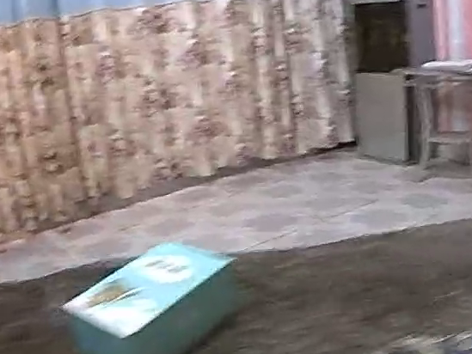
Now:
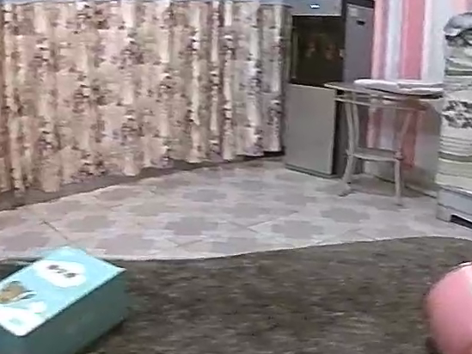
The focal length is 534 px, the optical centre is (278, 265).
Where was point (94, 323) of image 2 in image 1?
[203, 319]
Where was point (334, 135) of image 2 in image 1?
[406, 121]
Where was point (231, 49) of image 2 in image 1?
[295, 43]
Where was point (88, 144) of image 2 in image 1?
[161, 148]
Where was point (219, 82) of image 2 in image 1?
[286, 76]
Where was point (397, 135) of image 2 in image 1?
[469, 116]
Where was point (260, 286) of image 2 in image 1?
[368, 270]
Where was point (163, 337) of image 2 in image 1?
[275, 328]
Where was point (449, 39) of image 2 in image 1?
out of view
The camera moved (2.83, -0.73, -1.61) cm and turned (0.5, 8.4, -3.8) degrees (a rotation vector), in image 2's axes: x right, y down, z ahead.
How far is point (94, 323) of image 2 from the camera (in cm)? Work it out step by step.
Same point in image 1: (203, 319)
Lens distortion: too large to triangulate
Depth by eye ≈ 39.1 cm
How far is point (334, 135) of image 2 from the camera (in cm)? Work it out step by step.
Same point in image 1: (406, 121)
Lens distortion: too large to triangulate
Depth by eye ≈ 279.6 cm
